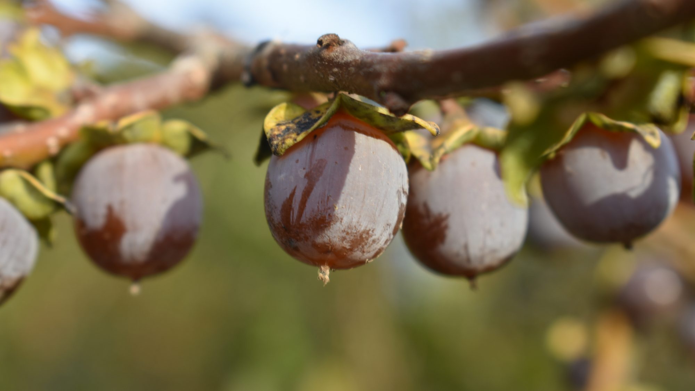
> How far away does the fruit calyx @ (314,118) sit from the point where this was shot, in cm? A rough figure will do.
14 cm
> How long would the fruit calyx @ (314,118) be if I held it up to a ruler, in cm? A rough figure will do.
3 cm
